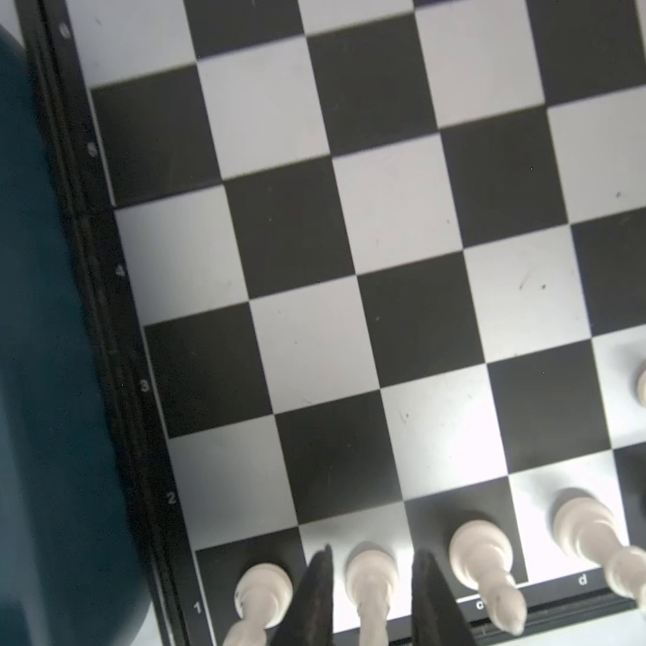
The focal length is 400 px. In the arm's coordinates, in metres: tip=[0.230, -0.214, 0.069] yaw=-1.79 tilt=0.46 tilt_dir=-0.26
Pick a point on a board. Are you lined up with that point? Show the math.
Board: at (445, 210)
Spot straight below the gripper: (368, 511)
Error right in the image: about 0.025 m
Error up in the image: about 0.093 m
Image right, in the arm's axes = (cos(yaw), sin(yaw)) = (cos(-1.79), sin(-1.79)) = (-0.217, -0.976)
Image up, in the arm's axes = (-sin(yaw), cos(yaw)) = (0.976, -0.217)
Move = error right * image right + error up * image up = 0.025 * (-0.217, -0.976) + 0.093 * (0.976, -0.217) = (0.085, -0.045) m
Target = tip + move = (0.230, -0.214) + (0.085, -0.045) = (0.315, -0.259) m
Length of the move = sqrt(0.085^2 + (-0.045)^2) = 0.096 m
Lined up (within 0.02 m)? 0.096 >= 0.02, so no
